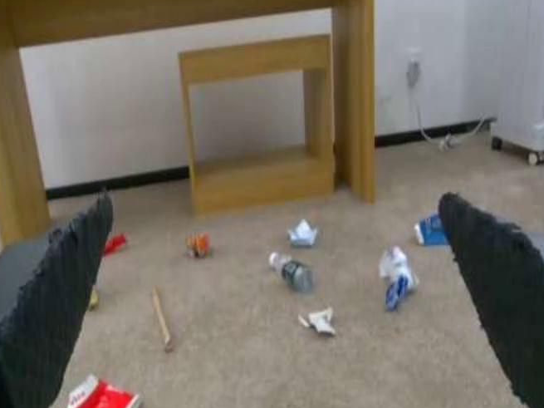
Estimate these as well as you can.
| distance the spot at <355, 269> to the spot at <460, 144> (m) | 1.27 |
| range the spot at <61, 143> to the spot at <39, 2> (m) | 0.55 |
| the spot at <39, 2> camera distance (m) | 1.50 |
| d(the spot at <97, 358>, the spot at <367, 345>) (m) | 0.61 |
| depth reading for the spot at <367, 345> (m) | 0.88 |
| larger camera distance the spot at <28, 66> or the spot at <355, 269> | spot at <28, 66> |
